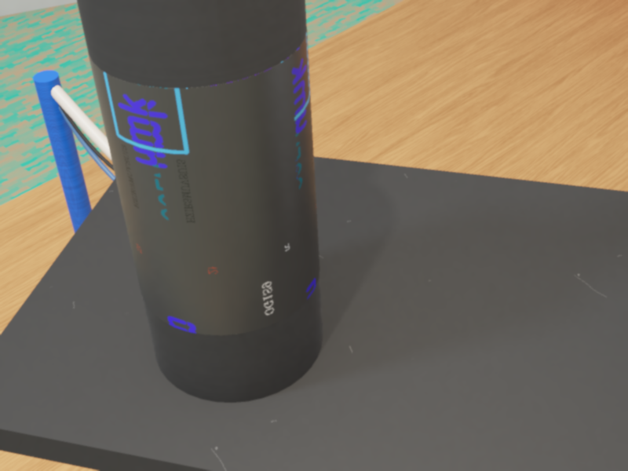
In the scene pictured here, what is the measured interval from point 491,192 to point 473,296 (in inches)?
3.28

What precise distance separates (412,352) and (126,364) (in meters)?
0.13

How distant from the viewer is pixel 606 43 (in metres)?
1.31

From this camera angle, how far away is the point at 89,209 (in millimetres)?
850

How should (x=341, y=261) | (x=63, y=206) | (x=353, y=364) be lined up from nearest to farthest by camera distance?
(x=353, y=364)
(x=341, y=261)
(x=63, y=206)

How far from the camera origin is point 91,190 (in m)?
1.08

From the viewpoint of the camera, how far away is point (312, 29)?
3367 millimetres

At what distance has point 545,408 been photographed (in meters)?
0.37

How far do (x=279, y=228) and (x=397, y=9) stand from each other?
1161 mm

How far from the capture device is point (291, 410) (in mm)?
376

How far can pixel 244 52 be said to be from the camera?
0.28 m

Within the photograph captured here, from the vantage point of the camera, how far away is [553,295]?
1.387 feet

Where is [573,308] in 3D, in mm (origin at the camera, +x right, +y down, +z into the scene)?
(119, 33, 416)

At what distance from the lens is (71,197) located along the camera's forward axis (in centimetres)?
83.3

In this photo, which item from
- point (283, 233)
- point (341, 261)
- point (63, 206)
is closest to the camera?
point (283, 233)

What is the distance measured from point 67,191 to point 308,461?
1.771ft

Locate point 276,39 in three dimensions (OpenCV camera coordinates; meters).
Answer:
(-0.012, -0.063, 0.290)

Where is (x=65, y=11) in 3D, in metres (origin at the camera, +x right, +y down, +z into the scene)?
(-0.981, -0.885, 3.584)

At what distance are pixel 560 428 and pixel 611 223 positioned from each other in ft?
0.46

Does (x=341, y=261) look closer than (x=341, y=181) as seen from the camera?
Yes

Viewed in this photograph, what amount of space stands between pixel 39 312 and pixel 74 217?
0.43m
